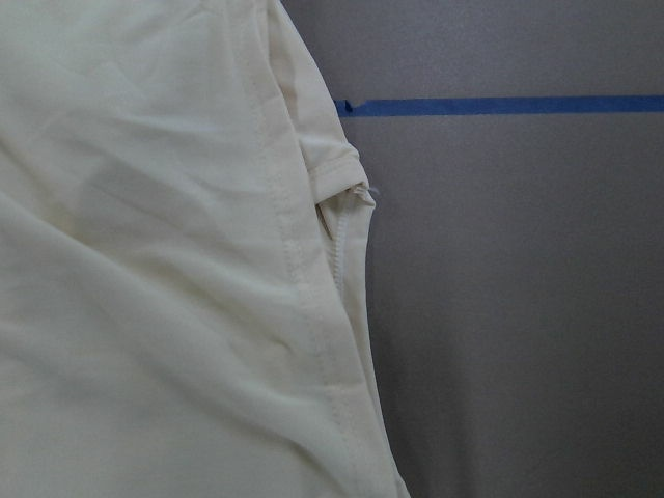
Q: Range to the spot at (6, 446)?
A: I'd say 8.6 in.
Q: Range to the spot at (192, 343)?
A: I'd say 9.2 in.
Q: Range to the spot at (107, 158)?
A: I'd say 9.5 in.
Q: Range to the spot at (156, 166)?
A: I'd say 9.6 in.
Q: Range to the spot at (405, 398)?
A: I'd say 9.1 in.
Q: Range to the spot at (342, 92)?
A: I'd say 10.6 in.
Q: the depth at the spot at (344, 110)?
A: 10.5 in from the camera.
